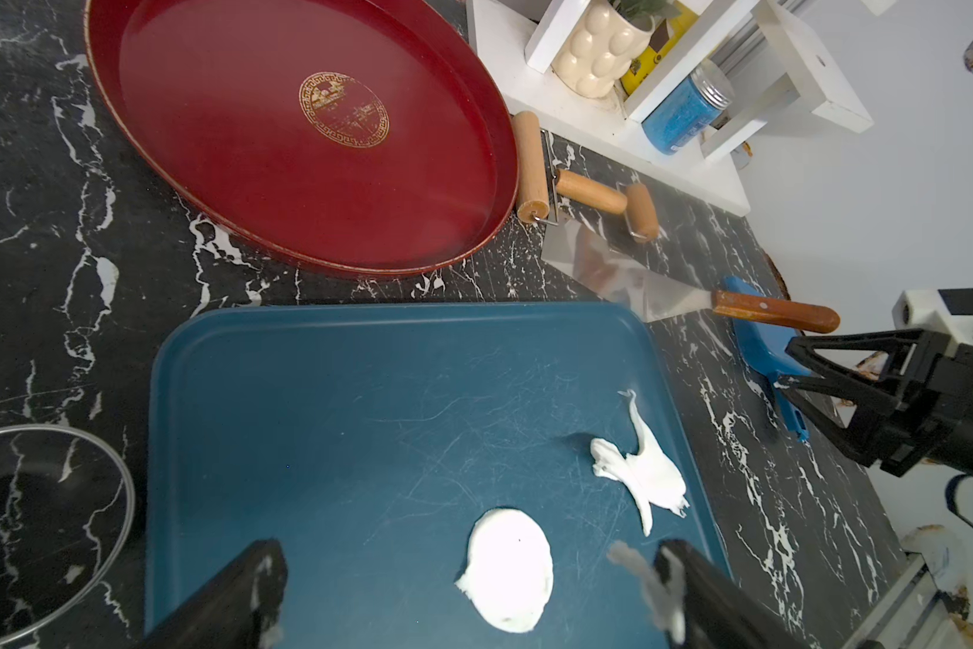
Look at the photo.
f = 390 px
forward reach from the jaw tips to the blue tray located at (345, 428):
12.1 cm.
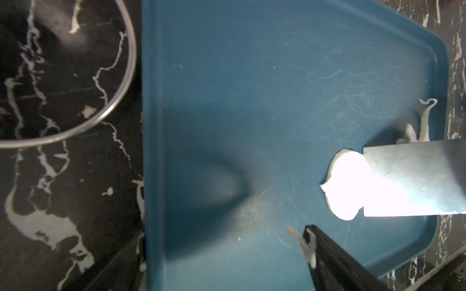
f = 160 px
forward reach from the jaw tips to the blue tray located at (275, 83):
6.7 cm.
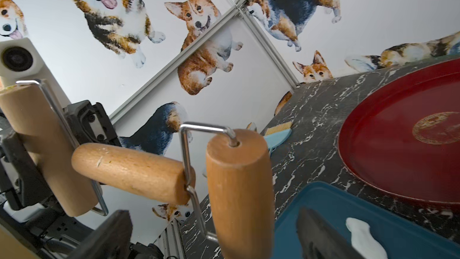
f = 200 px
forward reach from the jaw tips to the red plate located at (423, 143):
20.9 cm.
